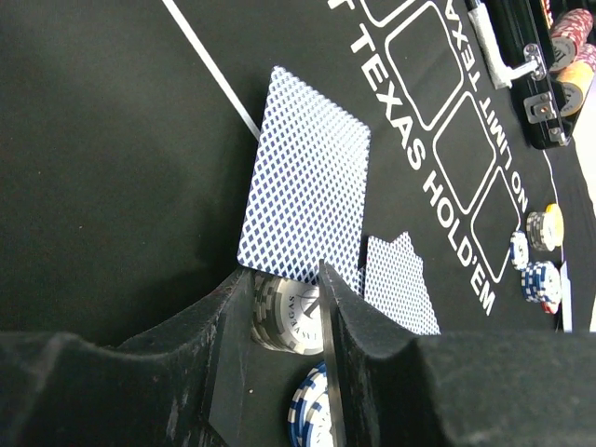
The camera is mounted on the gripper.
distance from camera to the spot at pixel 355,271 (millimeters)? 172 millimeters
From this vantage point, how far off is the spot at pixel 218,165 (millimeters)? 153 millimeters
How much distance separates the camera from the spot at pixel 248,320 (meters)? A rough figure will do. 0.13 meters
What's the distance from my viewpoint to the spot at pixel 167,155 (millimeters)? 139 millimeters
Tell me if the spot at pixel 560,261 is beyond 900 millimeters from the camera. no
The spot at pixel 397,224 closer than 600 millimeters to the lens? yes
